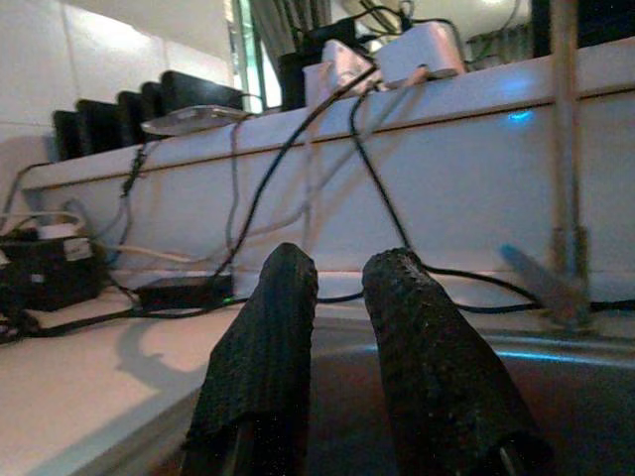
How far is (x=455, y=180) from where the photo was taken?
40.6 cm

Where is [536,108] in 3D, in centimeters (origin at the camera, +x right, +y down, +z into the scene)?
(20.3, -11.7, 36.4)

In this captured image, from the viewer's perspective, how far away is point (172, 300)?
0.543 m

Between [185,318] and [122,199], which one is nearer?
[185,318]

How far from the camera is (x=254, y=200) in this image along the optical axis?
1.436ft

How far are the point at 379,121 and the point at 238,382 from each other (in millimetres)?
393

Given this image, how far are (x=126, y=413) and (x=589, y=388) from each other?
0.357 meters

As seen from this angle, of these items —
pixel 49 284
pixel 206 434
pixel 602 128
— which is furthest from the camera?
pixel 49 284

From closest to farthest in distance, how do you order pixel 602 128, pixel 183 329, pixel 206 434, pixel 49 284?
pixel 206 434 < pixel 602 128 < pixel 183 329 < pixel 49 284

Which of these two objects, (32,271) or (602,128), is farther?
(32,271)

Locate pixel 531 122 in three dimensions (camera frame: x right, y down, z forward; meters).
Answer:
(0.200, -0.105, 0.367)

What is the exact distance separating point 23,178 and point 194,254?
442 millimetres

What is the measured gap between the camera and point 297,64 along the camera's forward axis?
1.735 ft

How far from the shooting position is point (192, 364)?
1.224ft

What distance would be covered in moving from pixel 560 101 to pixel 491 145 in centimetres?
7.5

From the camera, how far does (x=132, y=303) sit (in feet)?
1.938

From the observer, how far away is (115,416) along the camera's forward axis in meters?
0.295

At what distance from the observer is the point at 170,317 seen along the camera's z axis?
0.507m

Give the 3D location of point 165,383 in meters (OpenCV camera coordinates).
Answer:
(-0.131, 0.128, 0.341)

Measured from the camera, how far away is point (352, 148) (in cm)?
44.5

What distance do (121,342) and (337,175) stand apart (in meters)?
0.311

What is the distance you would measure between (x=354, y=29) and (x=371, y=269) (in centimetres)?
46.1

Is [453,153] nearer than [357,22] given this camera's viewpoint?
Yes
